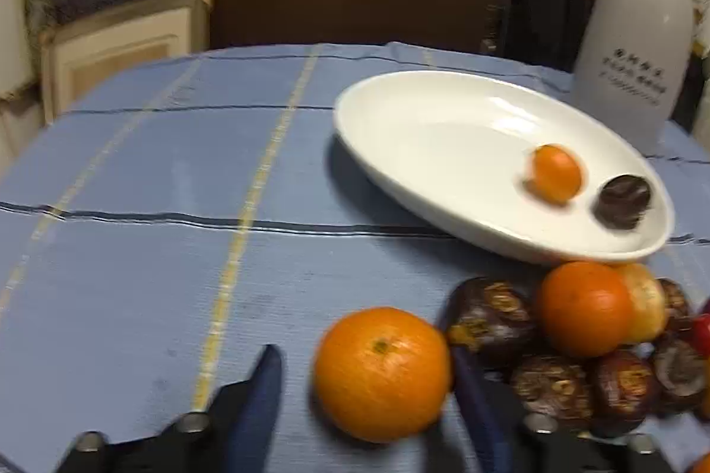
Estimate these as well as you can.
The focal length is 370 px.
> Right or left: which direction should I push the small orange fruit at pixel (556, 170) to widen its gap from the photo's centre line?
[A] left
[B] right
B
> After spinning the image a half circle, would the dark brown fruit at pixel (550, 384) lie right or left of centre?
[A] right
[B] left
B
> If the true camera distance of the large orange mandarin at pixel (382, 363) were mistakenly recorded as the distance of the small orange fruit at pixel (556, 170), would the recorded value for the small orange fruit at pixel (556, 170) be too high or too low?
[A] too high
[B] too low
B
> If the photo were flipped horizontally, which side would the small orange fruit at pixel (556, 170) be on, right or left?
[A] left
[B] right
A
> If someone meant to list the dark brown fruit at pixel (550, 384) and the large orange mandarin at pixel (382, 363) from left to right but mistakenly went right to left, which would they name first, the dark brown fruit at pixel (550, 384) or the large orange mandarin at pixel (382, 363)?
[A] the large orange mandarin
[B] the dark brown fruit
B
> A caption banner slides in from one edge of the photo. From which edge, top or bottom, must it come to cover the dark brown fruit at pixel (550, 384) before the small orange fruit at pixel (556, 170)?
[A] top
[B] bottom
B
